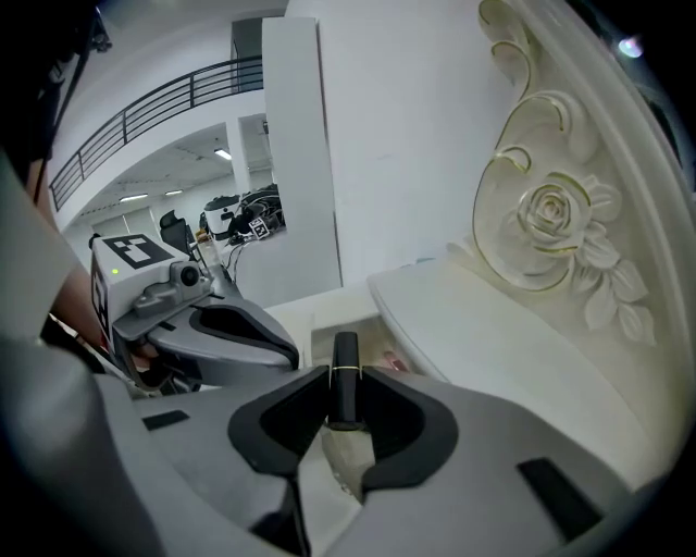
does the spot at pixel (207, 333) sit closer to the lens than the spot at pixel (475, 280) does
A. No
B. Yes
B
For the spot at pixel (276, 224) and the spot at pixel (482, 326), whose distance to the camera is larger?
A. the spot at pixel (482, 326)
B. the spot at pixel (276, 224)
B
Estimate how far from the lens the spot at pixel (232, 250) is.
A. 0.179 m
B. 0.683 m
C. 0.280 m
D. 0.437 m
B
